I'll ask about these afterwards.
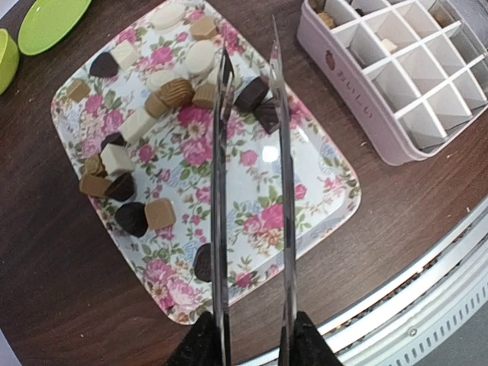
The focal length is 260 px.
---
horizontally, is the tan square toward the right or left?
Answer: Left
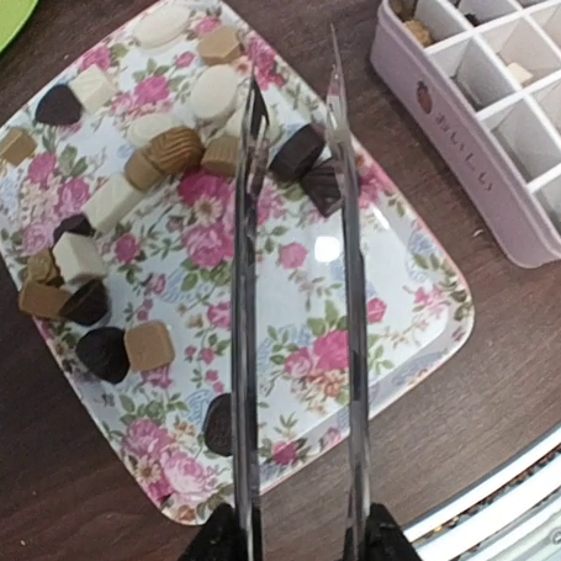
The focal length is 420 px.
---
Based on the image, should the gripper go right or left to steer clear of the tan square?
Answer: Right
